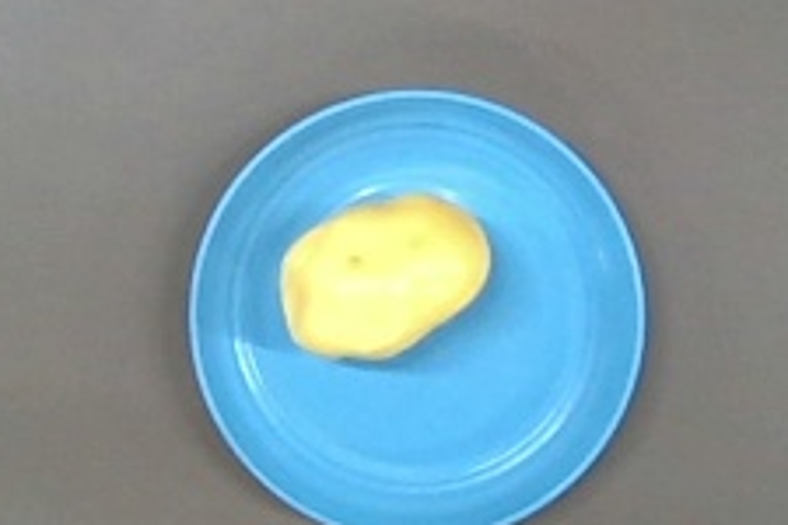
Query: Would a sleeve tailored to the yellow potato near (383, 274) be too loose on the plate near (453, 439)?
Result: No
Query: Suppose the plate near (453, 439) exactly fills one box and the yellow potato near (383, 274) exactly fills another. Which box holds the yellow potato near (383, 274), the bigger box or the smaller box?
Result: The smaller box
